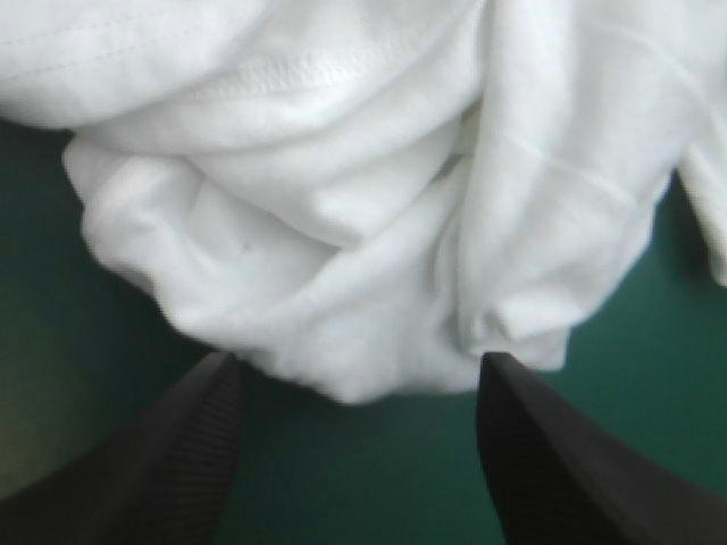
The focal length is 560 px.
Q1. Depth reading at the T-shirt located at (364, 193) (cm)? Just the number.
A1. 14.5

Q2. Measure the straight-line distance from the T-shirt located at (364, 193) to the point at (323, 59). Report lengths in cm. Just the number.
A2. 3.4

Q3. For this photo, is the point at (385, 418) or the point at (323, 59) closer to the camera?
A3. point at (323, 59)

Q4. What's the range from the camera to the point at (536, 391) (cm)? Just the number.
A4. 9.8

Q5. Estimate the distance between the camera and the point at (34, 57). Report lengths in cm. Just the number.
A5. 12.2

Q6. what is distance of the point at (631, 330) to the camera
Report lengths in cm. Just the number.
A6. 18.6

